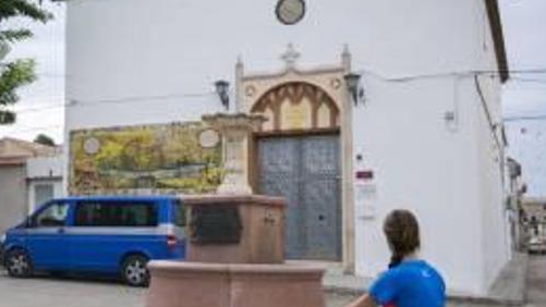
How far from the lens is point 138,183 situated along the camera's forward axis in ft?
73.7

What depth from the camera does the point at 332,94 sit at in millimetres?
20705

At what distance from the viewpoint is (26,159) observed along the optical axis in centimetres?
2675

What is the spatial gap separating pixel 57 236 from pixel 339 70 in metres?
7.52

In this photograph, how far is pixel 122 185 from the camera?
22687mm

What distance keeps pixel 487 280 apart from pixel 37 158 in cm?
1394

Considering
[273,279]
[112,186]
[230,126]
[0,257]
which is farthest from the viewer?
[112,186]

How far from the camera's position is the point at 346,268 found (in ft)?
65.5

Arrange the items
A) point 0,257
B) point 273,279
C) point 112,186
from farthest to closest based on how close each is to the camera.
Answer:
point 112,186
point 0,257
point 273,279

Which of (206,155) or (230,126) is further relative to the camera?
(206,155)

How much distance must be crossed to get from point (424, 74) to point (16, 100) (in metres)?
11.3

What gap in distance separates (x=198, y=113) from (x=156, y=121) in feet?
4.07

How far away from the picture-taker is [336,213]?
20.6 metres

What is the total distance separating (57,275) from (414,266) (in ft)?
53.3

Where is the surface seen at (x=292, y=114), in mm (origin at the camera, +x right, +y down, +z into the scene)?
(465, -928, 21239)

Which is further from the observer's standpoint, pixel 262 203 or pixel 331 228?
pixel 331 228

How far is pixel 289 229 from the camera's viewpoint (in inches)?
832

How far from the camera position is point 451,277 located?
62.6 feet

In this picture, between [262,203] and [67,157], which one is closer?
[262,203]

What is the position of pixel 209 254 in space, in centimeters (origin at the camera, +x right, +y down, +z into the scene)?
(-73, 116, 1004)

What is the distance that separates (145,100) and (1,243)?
550 centimetres

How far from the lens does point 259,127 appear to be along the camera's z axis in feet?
69.4

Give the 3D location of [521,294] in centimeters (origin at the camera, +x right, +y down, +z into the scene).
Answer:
(519, 296, 1876)
